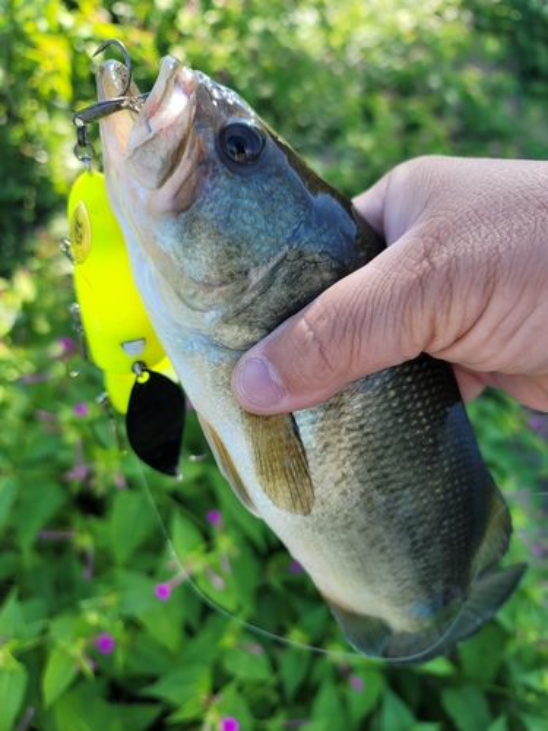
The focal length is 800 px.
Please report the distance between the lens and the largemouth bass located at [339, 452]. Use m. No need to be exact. roughly 0.23 m
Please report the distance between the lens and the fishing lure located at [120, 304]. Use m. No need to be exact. roughly 0.22 m
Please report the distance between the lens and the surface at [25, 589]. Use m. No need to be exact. roughly 0.33 m
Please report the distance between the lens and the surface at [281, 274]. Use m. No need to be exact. roughly 0.21 m
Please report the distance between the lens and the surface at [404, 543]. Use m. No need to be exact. roughly 0.25 m
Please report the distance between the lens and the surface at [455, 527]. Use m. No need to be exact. roughly 0.25 m
